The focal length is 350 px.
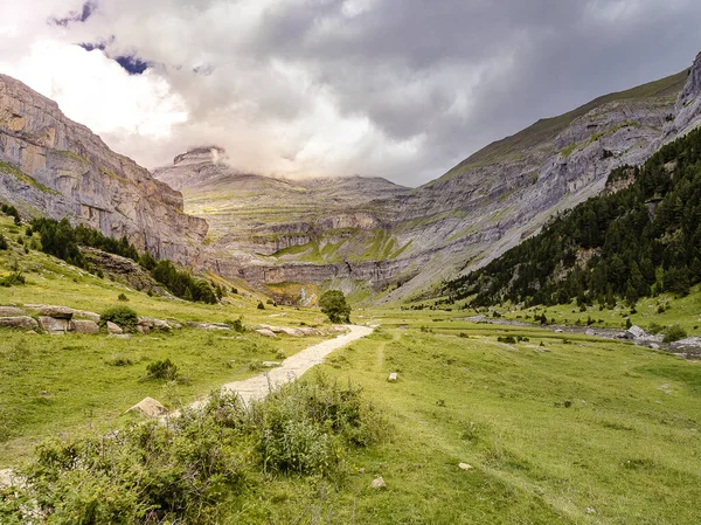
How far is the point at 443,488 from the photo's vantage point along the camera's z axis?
36.8 ft

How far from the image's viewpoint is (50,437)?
7195 mm

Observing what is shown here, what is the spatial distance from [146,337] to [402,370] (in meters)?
21.6

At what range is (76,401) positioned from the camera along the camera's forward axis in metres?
15.7

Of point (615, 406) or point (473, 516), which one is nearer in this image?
point (473, 516)

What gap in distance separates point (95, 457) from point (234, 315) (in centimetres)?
4640

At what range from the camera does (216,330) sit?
36.1m

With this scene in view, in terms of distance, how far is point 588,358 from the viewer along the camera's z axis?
140 ft

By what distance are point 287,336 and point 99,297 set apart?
21160 millimetres

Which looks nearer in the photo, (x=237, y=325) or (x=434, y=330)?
(x=237, y=325)

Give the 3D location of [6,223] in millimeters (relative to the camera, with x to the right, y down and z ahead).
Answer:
(-63797, -7149, 65438)

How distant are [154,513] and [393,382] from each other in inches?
848

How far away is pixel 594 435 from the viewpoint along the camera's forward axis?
61.9 ft

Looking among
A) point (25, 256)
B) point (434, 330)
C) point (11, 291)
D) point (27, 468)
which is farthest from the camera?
point (434, 330)

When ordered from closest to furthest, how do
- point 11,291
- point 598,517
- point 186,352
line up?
1. point 598,517
2. point 186,352
3. point 11,291

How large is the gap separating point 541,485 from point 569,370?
1199 inches

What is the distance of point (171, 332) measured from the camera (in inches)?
1241

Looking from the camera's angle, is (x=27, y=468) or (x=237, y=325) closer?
(x=27, y=468)

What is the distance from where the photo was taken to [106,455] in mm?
7285

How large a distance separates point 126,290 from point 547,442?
5711cm

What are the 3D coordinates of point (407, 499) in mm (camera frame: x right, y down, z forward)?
(1652, 6914, 10289)

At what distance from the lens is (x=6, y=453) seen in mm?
10789

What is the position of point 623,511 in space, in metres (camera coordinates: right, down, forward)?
(8.61, 7.86, 11.14)
